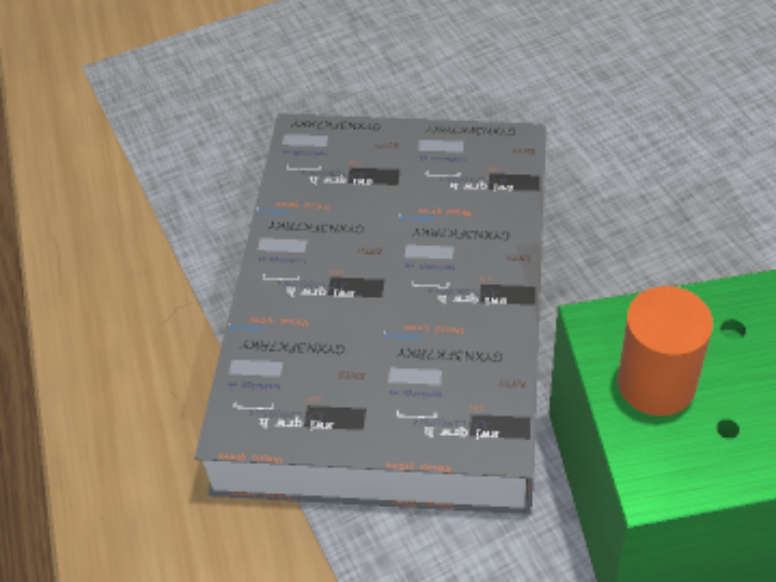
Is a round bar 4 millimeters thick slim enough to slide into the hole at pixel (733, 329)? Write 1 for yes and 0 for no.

1

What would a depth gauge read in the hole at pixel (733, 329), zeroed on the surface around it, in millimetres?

6 millimeters.

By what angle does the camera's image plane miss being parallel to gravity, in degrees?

52°.

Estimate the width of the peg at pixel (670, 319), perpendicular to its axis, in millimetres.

25 millimeters.

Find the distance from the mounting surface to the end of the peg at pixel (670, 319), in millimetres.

33 millimeters.

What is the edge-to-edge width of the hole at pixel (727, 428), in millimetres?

7 millimeters.

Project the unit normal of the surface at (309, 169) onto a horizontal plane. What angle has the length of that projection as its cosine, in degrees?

90°.

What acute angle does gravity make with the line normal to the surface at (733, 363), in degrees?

0°.

